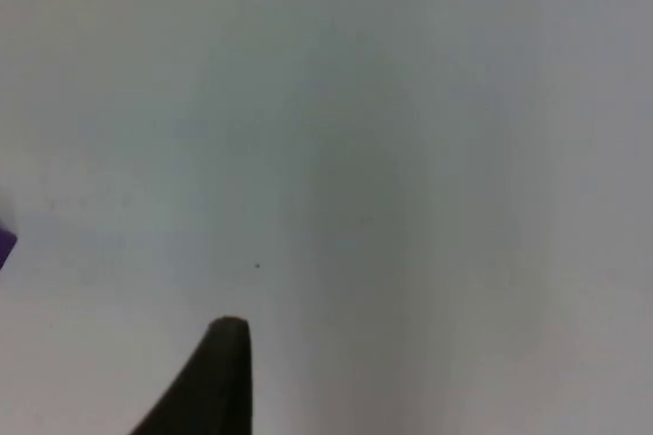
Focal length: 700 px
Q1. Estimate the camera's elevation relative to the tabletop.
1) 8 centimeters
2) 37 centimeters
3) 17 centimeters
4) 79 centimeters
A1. 2) 37 centimeters

